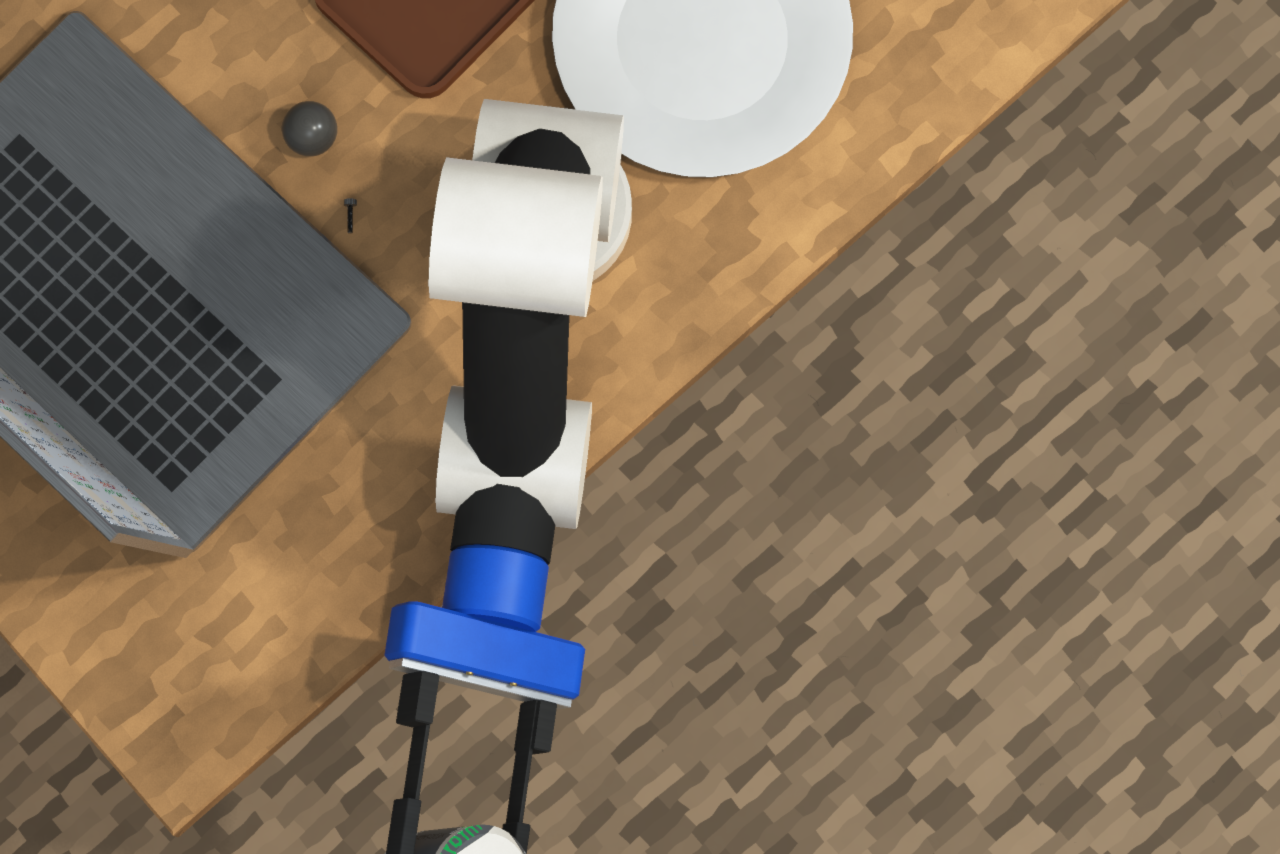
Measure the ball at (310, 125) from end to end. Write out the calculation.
True size ≈ 3.9 cm
Endpoints: (310, 101), (310, 156)
Apparent size = 156 - 101 = 55 px
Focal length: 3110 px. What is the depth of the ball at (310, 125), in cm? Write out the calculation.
Distance from the camera = focal length · true size / apparent size = 3110 · 3.9 / 55 = 220.5 cm
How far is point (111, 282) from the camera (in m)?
2.208
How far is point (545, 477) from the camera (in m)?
2.063
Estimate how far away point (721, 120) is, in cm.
223.9
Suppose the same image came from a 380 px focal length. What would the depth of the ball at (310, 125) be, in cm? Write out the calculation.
Distance from the camera = focal length · true size / apparent size = 380 · 3.9 / 55 = 26.9 cm
